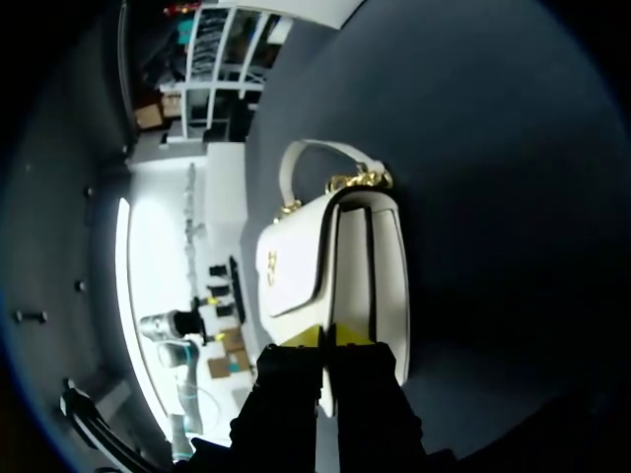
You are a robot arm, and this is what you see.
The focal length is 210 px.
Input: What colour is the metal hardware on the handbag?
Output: Gold.
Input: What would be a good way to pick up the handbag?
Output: Lift it gently by its top handle.
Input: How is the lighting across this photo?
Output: It is uneven, with a very bright area on the left and deep shadows around the edges.
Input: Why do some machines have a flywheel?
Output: A flywheel stores rotational energy and helps keep the machine's speed steady.
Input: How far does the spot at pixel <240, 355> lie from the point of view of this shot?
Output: 2.3 m
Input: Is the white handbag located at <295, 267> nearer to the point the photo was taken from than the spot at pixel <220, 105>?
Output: yes
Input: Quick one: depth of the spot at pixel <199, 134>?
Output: 2.7 m
